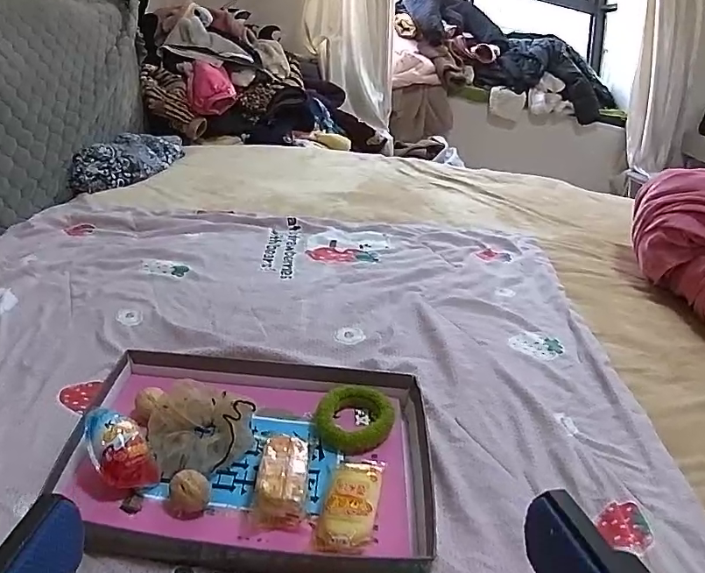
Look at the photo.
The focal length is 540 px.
Query: Of point x=207, y=503 and point x=334, y=200, which sits deeper in the scene?
Result: point x=334, y=200
Query: What depth would a depth sensor at the camera report for point x=702, y=493, in m? Round it. Leave out the unit.
Result: 0.4
Query: Quick sanity check: point x=598, y=130 more than 1 meter out from the camera?
Result: yes
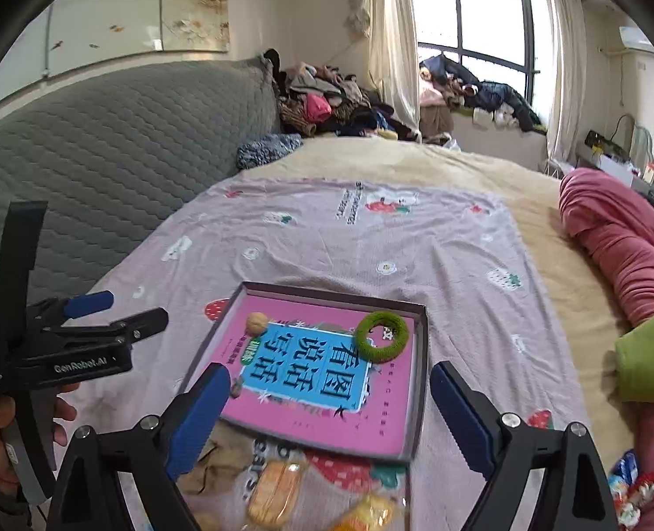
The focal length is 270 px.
Query: Of point x=123, y=256 and point x=122, y=287, which sits deeper in the scene?
Result: point x=123, y=256
Query: What depth would a depth sensor at the camera report for point x=219, y=341, in m? Round it. Leave out the unit.
Result: 0.4
Query: Quick sanity check: point x=241, y=501 more than 0.09 meters out from the camera?
Result: yes
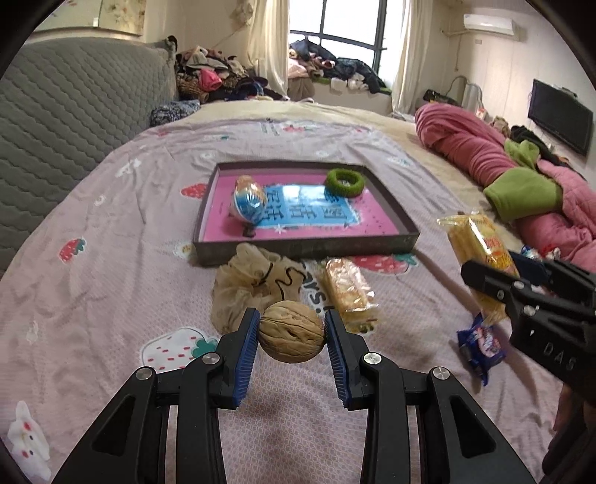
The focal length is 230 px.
Query: Of point x=406, y=122 and point x=123, y=129, which sits deeper in the scene?
Result: point x=406, y=122
Query: What depth would a depth sensor at the camera report for point x=263, y=60, in m? Round it. Leave out the unit.
Result: 1.7
Query: Quick sanity check: point x=392, y=81 more than 5 meters out from the camera?
Result: no
